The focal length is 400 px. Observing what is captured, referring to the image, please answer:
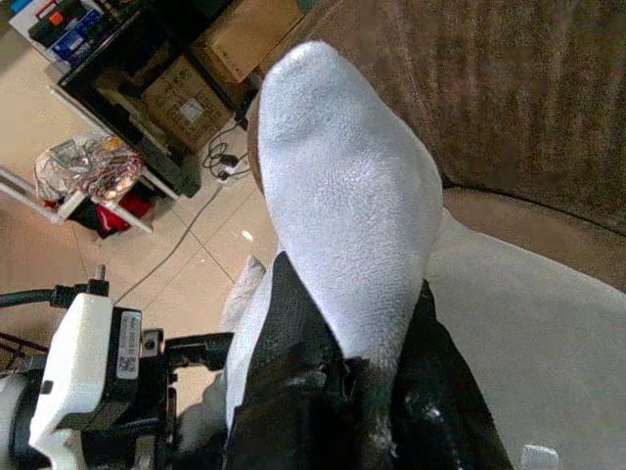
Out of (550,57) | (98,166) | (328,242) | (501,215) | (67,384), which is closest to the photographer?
(328,242)

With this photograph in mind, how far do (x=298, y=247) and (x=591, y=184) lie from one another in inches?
20.59

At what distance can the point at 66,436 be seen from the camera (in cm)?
14.8

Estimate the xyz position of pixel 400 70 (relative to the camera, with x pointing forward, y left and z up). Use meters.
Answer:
(0.559, -0.125, 0.228)

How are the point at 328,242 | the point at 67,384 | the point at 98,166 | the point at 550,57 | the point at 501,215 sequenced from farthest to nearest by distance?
the point at 98,166 → the point at 501,215 → the point at 550,57 → the point at 67,384 → the point at 328,242

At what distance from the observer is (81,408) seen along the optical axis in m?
0.140

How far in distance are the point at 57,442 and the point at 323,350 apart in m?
0.144

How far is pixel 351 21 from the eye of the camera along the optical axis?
560mm

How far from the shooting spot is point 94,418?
0.488ft

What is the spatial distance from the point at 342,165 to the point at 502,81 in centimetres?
50.0

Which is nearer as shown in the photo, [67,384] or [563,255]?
[67,384]

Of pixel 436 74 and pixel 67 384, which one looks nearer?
pixel 67 384

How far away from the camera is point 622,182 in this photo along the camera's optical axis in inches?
17.04

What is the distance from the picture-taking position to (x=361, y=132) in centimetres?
6.7

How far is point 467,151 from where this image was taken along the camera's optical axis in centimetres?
58.2

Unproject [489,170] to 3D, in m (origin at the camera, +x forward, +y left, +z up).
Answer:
(0.577, -0.260, 0.089)

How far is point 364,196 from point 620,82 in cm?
45.7

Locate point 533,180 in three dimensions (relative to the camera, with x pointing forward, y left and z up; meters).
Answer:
(0.530, -0.298, 0.068)

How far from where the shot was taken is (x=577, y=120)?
1.424 ft

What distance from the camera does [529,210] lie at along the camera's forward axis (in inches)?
22.37

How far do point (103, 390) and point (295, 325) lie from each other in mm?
115

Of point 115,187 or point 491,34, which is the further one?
point 115,187

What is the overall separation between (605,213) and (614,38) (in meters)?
0.206
